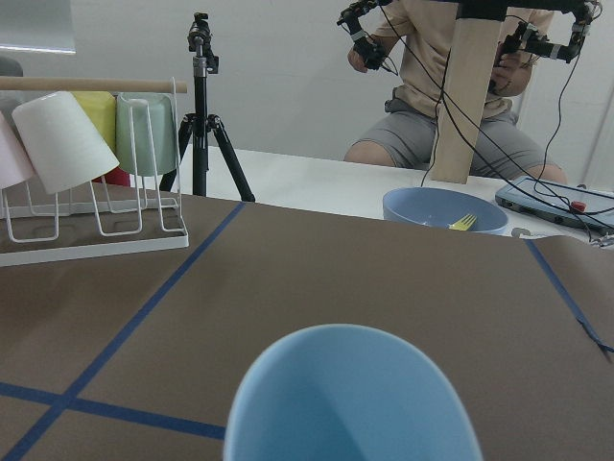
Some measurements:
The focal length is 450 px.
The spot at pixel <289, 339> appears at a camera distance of 195 mm.
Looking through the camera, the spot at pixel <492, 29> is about 1038 mm away.
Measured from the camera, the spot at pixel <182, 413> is 298 mm away.
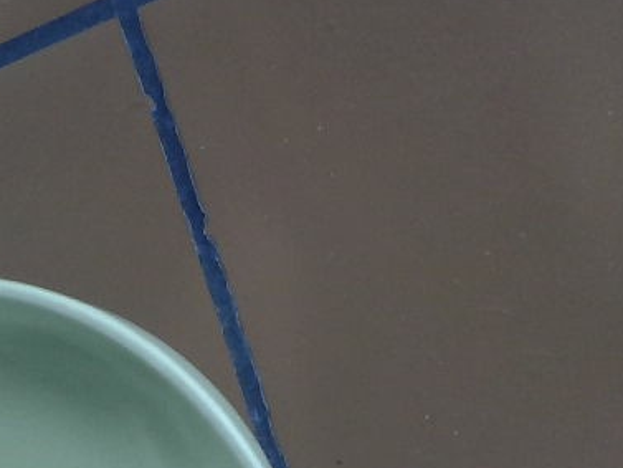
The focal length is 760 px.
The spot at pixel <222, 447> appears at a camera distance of 187 mm.
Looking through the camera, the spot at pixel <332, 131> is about 303 mm away.
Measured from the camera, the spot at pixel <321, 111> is 303 mm away.
